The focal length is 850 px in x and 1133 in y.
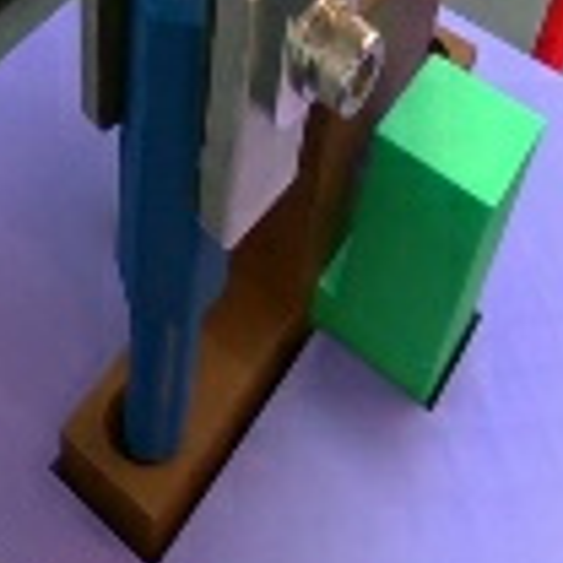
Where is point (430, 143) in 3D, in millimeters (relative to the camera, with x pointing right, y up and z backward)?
(33, 24, -205)

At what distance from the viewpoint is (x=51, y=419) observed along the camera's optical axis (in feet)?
0.702

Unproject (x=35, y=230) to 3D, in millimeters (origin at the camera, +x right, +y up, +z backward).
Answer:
(-73, 12, -246)

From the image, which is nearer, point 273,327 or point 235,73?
point 235,73

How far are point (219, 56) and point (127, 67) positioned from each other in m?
0.027

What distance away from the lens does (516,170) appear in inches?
8.09

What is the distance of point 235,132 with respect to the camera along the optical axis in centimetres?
12.0

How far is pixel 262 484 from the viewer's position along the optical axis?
0.215 metres

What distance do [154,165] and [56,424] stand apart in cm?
9.0

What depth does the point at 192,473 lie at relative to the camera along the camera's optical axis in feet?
0.672

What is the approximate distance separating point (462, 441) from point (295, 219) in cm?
6.4

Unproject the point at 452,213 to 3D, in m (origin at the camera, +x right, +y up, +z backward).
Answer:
(0.038, 0.011, -0.204)

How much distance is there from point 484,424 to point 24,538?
0.122 metres

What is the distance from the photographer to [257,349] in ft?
0.734

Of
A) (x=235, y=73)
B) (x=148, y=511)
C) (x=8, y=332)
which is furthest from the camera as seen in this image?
(x=8, y=332)

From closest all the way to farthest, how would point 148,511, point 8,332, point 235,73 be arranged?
1. point 235,73
2. point 148,511
3. point 8,332

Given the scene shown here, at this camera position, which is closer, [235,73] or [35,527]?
[235,73]

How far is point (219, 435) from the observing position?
21.3cm

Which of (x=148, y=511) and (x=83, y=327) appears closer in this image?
(x=148, y=511)

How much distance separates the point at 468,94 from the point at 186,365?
3.38 inches

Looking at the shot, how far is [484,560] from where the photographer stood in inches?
8.45

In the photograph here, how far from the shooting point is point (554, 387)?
0.246 m
